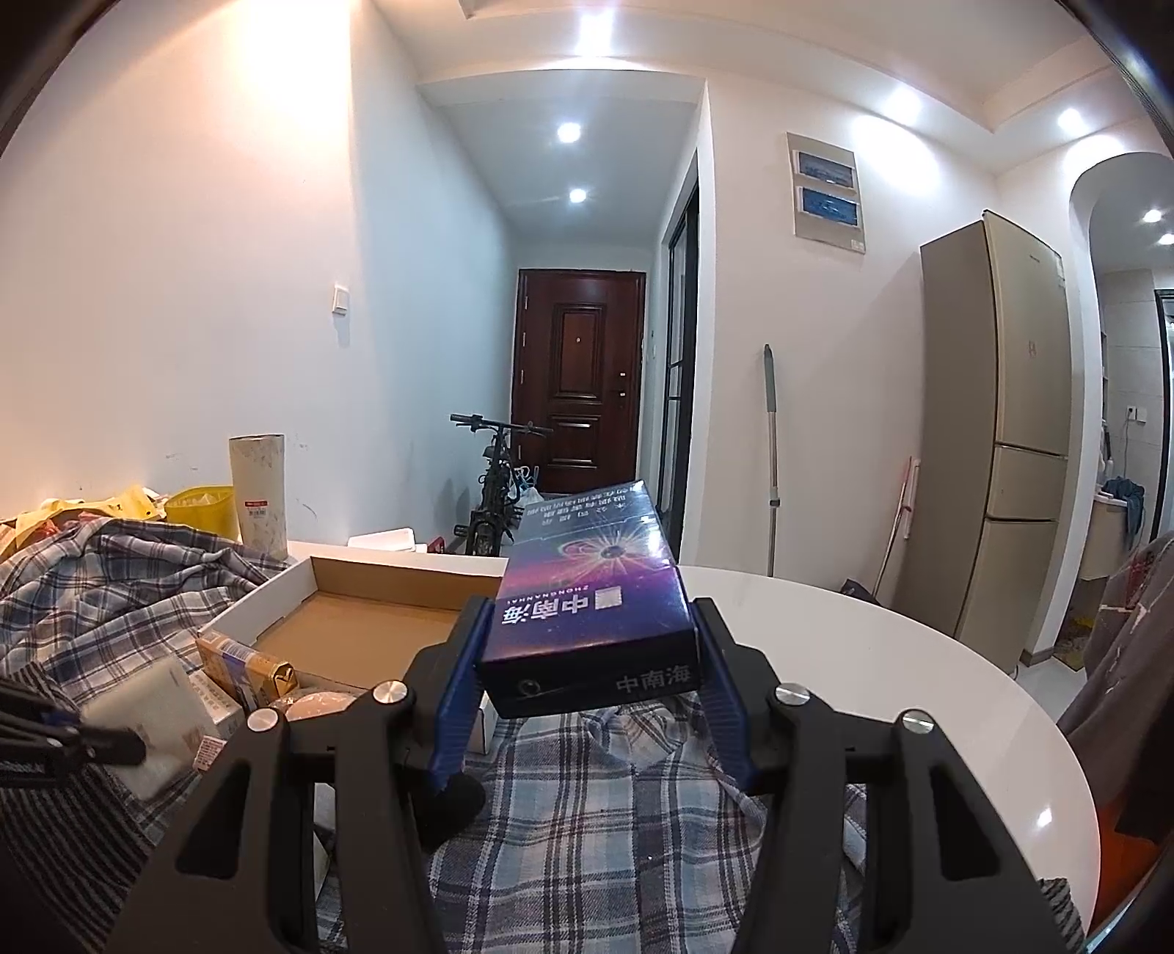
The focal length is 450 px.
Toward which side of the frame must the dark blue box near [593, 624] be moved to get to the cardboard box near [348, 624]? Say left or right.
left
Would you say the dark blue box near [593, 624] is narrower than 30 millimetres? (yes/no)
no
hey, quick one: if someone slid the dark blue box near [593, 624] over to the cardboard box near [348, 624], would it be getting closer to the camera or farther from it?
farther
